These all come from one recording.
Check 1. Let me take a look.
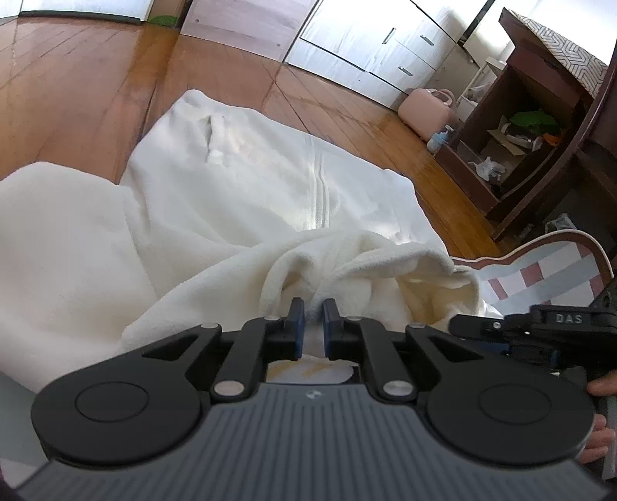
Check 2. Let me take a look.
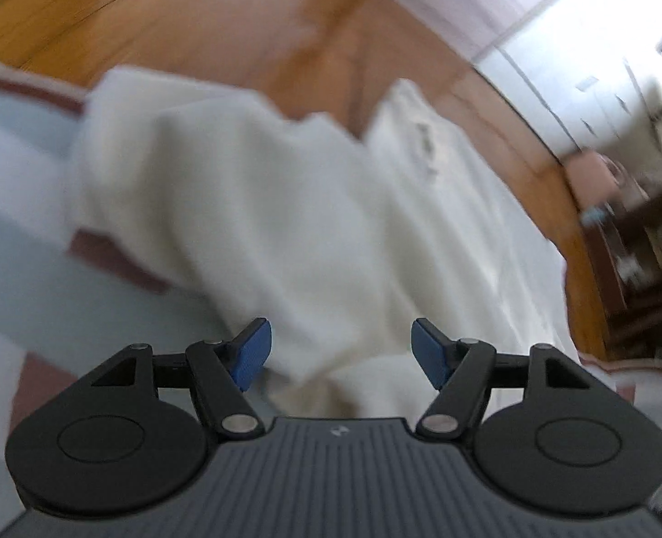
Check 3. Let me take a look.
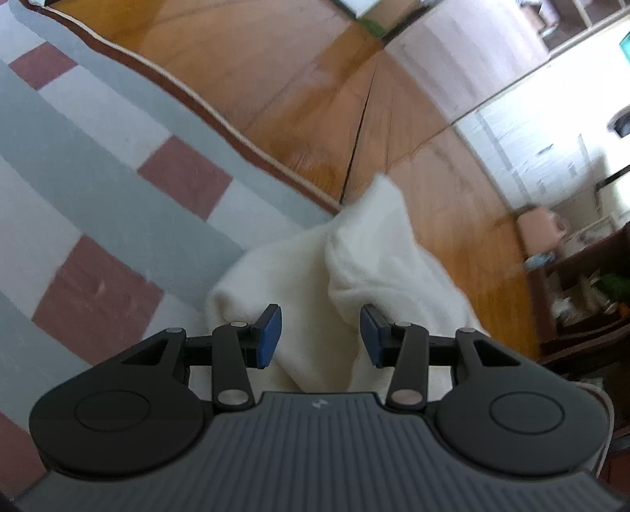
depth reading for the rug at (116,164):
14.1 cm
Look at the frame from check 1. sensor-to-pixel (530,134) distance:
92.0 cm
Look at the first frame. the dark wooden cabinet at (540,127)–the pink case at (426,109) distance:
56.5 cm
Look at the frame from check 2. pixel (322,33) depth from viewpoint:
43.9 cm
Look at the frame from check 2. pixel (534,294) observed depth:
46.9 cm
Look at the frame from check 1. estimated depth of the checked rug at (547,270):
59.6 cm
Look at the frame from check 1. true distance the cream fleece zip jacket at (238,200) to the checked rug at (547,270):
80.5 cm
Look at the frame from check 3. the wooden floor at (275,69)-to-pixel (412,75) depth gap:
59.7 cm
